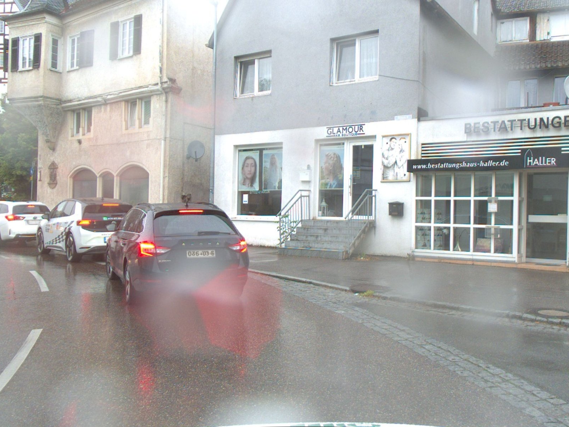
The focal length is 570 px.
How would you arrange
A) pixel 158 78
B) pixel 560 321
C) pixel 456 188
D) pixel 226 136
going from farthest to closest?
pixel 158 78 > pixel 226 136 > pixel 456 188 > pixel 560 321

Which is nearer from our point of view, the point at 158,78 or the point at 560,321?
the point at 560,321

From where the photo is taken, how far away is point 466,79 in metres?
19.4

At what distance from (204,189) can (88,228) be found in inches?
378

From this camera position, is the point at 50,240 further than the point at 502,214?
Yes

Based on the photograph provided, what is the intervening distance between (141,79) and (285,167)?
25.9ft

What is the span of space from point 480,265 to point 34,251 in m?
14.1

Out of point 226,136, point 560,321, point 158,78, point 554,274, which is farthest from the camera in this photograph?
point 158,78

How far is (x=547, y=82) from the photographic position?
22.7m

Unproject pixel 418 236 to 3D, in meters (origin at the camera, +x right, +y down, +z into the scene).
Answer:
(3.60, 0.57, 15.29)

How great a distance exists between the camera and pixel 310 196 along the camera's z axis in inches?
695

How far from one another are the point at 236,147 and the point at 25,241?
7.44 m

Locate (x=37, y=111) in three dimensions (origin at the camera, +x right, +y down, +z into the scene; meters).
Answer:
(-11.03, -4.36, 26.05)

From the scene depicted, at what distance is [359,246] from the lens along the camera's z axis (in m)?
16.7

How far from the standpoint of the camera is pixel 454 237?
1665 centimetres

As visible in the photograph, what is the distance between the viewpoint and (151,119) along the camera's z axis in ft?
73.9

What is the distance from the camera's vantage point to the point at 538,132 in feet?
45.3

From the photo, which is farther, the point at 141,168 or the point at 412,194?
the point at 141,168

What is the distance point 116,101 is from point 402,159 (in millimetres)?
13356

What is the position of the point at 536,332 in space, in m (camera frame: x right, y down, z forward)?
(3.18, 1.43, 7.15)

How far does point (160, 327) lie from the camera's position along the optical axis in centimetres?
789

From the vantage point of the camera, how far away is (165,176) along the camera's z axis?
2192 cm

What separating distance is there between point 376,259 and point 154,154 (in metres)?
11.0
